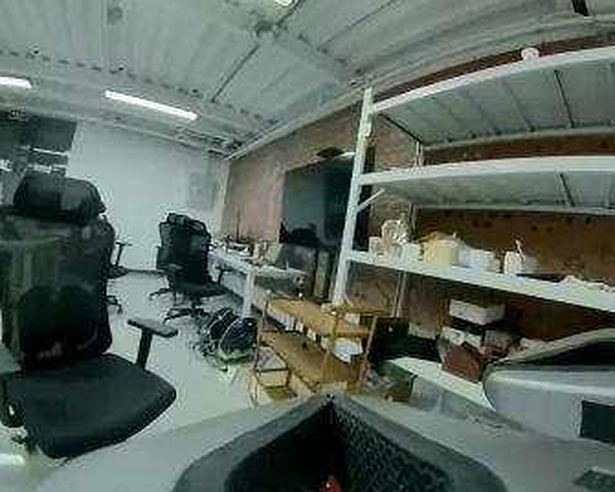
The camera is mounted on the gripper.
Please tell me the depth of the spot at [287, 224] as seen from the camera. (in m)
2.52 meters.

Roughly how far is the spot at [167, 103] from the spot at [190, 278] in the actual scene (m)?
2.36 meters.

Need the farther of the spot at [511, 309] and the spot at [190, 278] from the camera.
The spot at [190, 278].

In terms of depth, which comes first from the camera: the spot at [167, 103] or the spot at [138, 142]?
The spot at [167, 103].

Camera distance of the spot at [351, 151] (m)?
2.55 meters.

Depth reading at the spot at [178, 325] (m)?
2.64 meters.

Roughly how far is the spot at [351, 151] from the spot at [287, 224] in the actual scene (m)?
0.93 meters.

